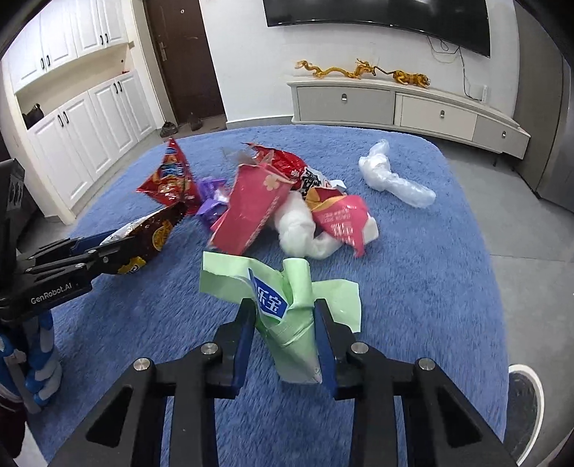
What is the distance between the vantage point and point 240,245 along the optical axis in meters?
0.17

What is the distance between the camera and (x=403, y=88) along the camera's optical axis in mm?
1003

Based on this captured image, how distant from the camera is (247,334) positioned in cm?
8.6

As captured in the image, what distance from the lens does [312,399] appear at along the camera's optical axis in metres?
0.10

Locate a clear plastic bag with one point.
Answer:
[394,179]

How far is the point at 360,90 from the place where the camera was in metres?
1.09

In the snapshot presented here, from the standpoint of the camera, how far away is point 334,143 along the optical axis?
0.982ft

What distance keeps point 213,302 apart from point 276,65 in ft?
5.43

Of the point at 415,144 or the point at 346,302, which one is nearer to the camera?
the point at 346,302

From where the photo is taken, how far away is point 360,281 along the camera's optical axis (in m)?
0.15

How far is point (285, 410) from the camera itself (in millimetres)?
98

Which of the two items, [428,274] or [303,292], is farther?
[428,274]

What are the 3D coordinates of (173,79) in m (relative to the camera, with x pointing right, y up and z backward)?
(-1.243, 1.746, -1.868)

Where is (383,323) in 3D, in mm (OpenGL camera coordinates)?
(61, -56, -126)

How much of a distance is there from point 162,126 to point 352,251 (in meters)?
2.77

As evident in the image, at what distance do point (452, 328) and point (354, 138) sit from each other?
0.28 metres

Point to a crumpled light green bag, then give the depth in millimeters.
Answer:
(291, 309), 106 millimeters

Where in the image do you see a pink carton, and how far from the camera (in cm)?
[254, 209], 15.9 cm

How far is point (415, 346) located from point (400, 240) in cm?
8.7

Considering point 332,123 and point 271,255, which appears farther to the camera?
point 332,123
